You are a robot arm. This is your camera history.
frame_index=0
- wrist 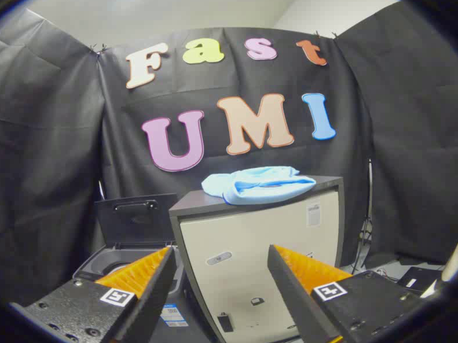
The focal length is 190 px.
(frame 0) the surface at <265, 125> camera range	83.9 centimeters
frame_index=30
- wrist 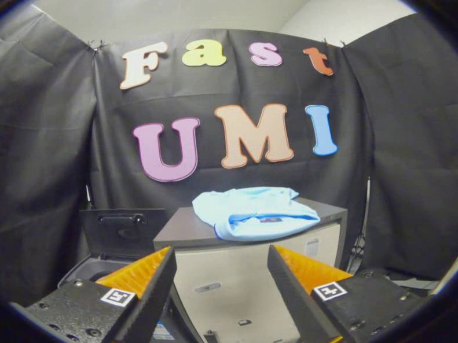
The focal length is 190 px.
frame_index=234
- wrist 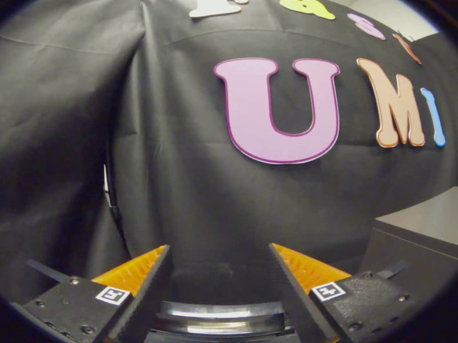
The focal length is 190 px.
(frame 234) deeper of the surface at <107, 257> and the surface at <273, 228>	the surface at <273, 228>
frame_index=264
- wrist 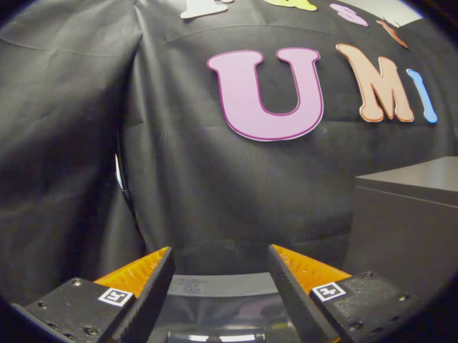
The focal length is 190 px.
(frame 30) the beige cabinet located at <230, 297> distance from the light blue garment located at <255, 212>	21.2 centimeters
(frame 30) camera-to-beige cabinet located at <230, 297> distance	30.2 centimeters
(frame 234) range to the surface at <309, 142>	39.3 centimeters
